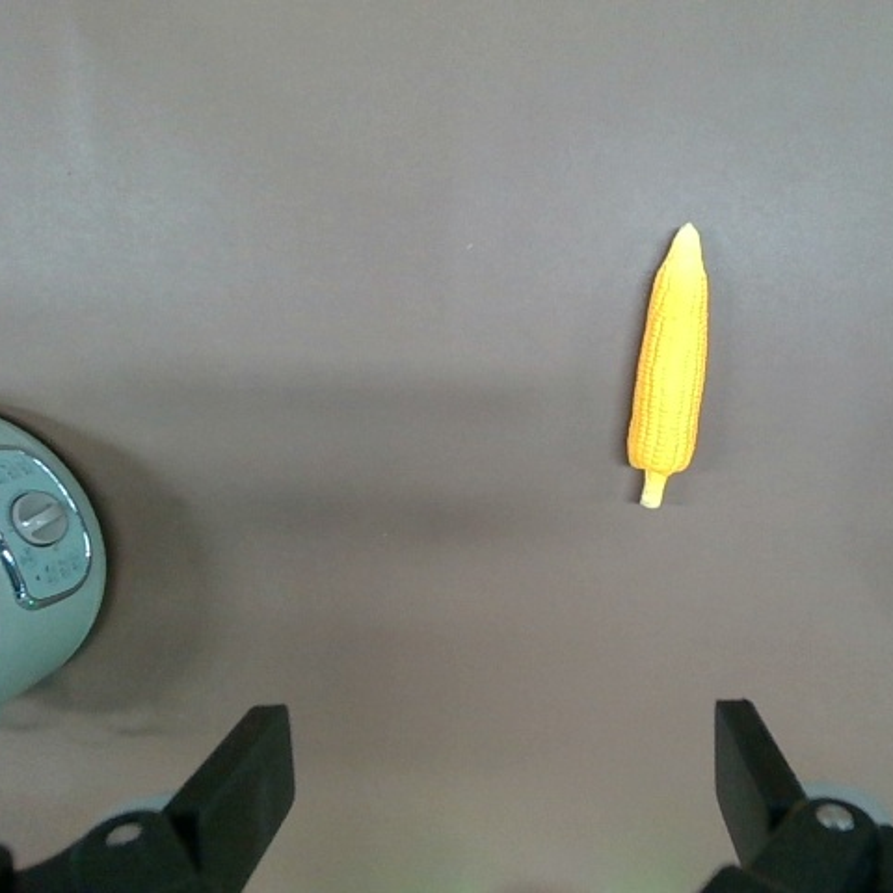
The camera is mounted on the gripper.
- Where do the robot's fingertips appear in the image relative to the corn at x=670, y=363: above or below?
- The robot's fingertips appear below the corn at x=670, y=363 in the image.
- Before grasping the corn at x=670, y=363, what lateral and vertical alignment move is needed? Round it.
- Needs 10 centimetres to the right and 8 centimetres up to point at the corn at x=670, y=363.
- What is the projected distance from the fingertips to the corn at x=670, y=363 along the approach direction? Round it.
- Roughly 36 centimetres ahead of the tips.
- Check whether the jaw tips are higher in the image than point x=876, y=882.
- Yes.
